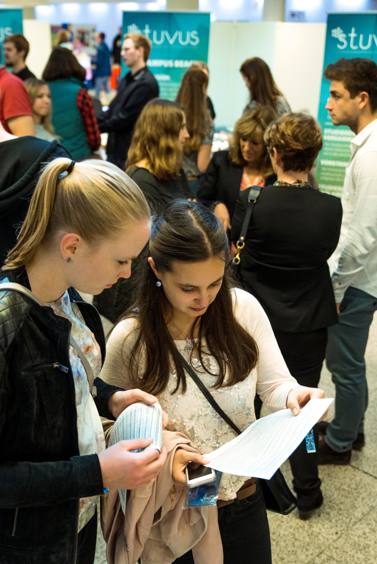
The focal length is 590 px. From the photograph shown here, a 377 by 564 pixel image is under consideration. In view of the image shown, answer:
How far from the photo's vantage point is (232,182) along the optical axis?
3007mm

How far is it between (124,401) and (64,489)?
0.31 meters

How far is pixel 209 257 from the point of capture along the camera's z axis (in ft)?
4.67

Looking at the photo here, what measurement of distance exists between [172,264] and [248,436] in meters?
0.44

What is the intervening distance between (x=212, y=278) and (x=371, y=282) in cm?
152

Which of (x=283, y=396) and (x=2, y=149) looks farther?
(x=2, y=149)

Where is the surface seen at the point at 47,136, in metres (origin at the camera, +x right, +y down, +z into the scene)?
(-1.02, -1.06, 4.26)

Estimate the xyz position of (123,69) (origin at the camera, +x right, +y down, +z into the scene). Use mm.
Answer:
(-1534, -4979, 13847)

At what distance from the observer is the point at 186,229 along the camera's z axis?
1.44 meters

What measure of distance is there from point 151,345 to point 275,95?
323cm

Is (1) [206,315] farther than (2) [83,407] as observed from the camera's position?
Yes

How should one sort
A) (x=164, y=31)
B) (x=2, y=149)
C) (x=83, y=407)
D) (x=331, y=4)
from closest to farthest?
(x=83, y=407) → (x=2, y=149) → (x=164, y=31) → (x=331, y=4)

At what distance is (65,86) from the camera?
459cm

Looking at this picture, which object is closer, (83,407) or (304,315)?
(83,407)

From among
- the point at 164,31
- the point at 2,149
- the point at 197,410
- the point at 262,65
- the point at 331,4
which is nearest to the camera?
the point at 197,410

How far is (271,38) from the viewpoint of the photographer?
9.80m

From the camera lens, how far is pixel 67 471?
1062 mm

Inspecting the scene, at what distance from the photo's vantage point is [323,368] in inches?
160

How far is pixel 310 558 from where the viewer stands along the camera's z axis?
2378 mm

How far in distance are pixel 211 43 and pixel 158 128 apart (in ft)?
26.3

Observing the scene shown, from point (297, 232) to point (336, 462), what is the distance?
52.6 inches

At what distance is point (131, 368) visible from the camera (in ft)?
4.88

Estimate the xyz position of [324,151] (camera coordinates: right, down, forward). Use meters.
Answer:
(1.26, -1.21, 5.55)
